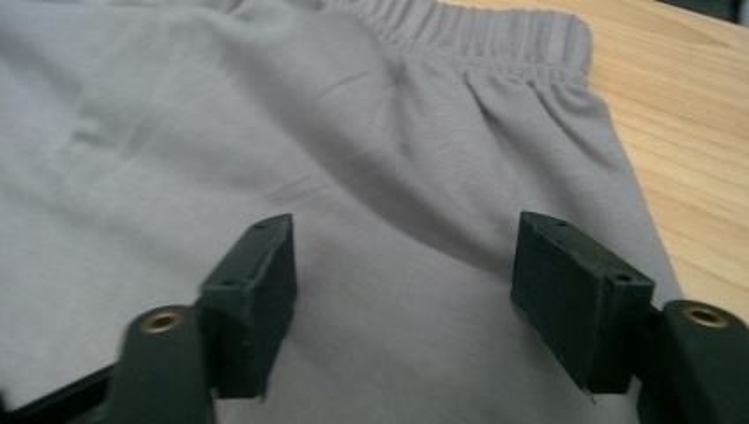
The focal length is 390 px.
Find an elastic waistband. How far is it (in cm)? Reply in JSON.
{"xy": [527, 45], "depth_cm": 16.2}
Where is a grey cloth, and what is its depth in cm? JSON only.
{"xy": [398, 119], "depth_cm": 14.8}
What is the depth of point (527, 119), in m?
0.136
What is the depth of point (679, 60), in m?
0.161
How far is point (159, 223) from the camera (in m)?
0.124
